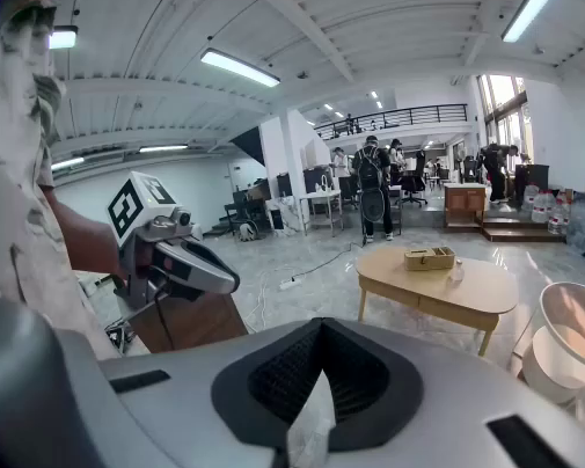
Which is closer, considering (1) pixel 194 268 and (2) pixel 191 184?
(1) pixel 194 268

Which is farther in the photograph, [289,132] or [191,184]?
[191,184]

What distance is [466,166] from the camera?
14.134 feet

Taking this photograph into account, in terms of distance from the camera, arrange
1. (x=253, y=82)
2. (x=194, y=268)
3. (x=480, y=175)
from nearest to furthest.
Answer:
1. (x=194, y=268)
2. (x=253, y=82)
3. (x=480, y=175)

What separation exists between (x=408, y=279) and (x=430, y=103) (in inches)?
337.71

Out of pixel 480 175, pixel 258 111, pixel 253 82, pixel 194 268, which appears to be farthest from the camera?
pixel 480 175

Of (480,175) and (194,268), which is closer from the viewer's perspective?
(194,268)

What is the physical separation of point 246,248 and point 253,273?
1274 mm

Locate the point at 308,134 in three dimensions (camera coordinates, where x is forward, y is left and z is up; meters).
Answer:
(4.789, -0.405, 2.926)

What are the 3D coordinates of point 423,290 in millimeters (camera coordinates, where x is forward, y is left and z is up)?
(756, -690, -309)

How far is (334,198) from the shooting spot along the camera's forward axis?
348.4cm

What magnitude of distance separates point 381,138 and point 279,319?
8.374m

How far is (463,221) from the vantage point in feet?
7.119

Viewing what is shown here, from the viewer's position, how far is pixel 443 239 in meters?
2.102

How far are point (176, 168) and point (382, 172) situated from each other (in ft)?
19.986

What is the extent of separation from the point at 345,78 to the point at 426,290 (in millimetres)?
3670

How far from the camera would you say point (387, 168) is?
2260 millimetres

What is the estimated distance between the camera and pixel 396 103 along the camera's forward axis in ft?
18.332

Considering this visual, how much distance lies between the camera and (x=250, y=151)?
5.248 m

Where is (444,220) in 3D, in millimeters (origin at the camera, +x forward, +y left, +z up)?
(2394, -2646, 242)

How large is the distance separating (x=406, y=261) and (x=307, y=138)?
4.822 m

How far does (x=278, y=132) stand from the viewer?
4457 millimetres

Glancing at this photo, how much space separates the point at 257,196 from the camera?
4780mm
